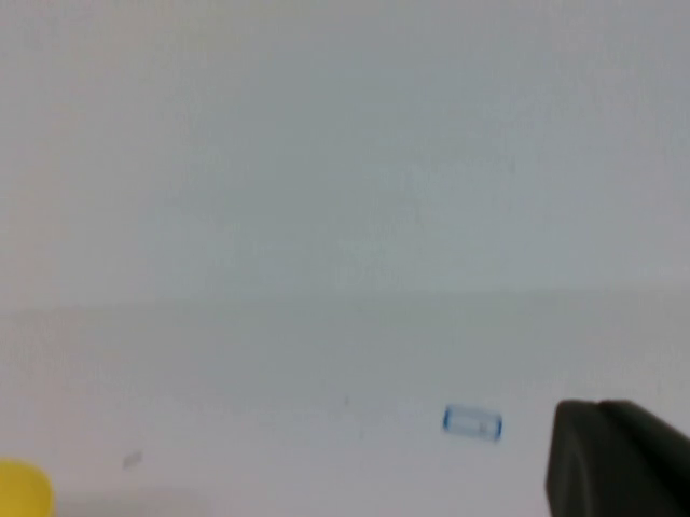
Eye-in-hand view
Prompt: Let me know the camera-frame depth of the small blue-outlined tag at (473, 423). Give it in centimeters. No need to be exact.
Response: Roughly 43 cm.

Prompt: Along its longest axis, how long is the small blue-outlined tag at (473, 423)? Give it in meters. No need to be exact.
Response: Roughly 0.04 m.

